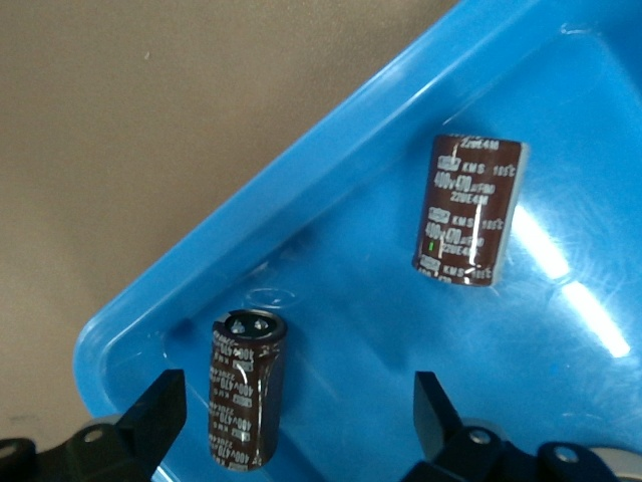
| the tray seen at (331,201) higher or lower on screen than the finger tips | higher |
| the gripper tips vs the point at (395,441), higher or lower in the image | higher |
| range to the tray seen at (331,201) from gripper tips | 0.081 m |
